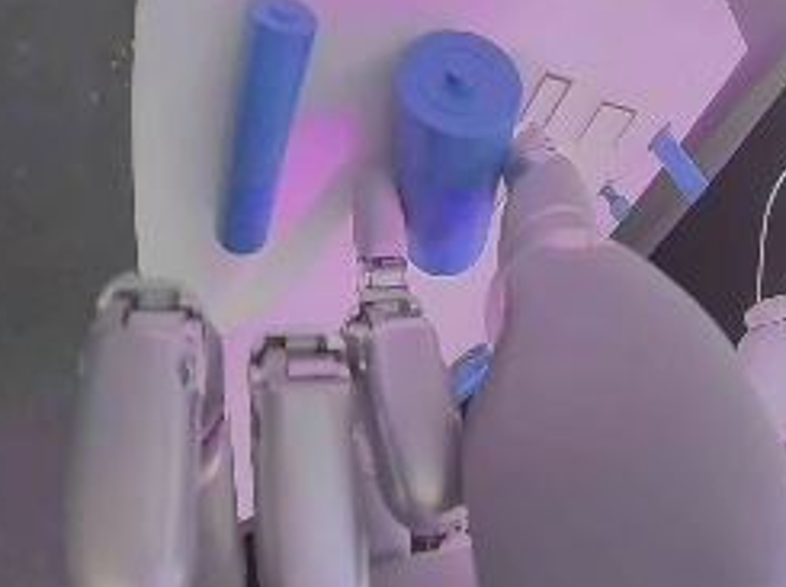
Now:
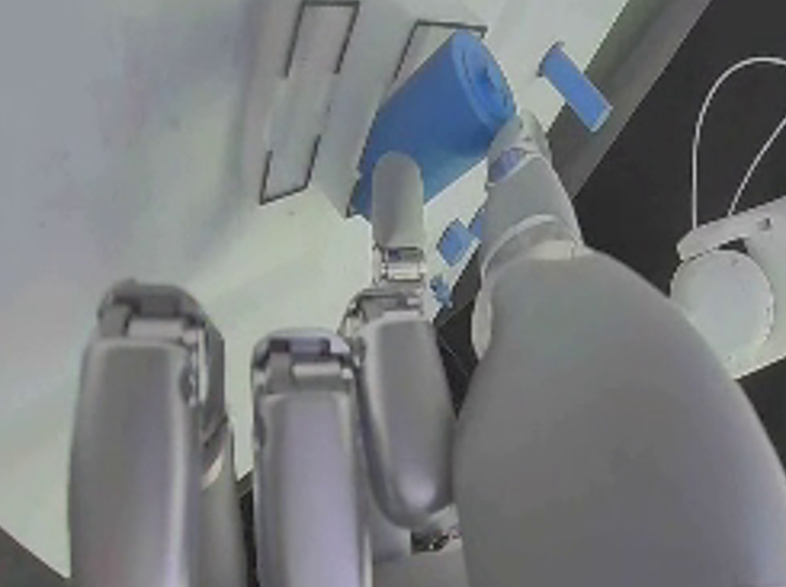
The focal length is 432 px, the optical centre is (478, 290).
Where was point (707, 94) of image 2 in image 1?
[776, 182]
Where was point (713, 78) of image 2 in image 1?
[782, 167]
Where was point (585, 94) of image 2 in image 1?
[688, 169]
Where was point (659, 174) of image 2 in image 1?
[724, 253]
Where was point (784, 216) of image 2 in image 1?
out of view
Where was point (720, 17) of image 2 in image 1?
out of view
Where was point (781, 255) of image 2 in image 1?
out of view
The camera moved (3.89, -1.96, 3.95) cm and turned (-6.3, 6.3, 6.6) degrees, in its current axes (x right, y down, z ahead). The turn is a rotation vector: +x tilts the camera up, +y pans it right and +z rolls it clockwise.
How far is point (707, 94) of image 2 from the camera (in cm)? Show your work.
Match in image 1: (776, 182)
Lens distortion: too large to triangulate
Depth by eye ≈ 62.9 cm
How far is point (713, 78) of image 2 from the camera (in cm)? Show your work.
Match in image 1: (782, 167)
Lens distortion: too large to triangulate
Depth by eye ≈ 61.6 cm
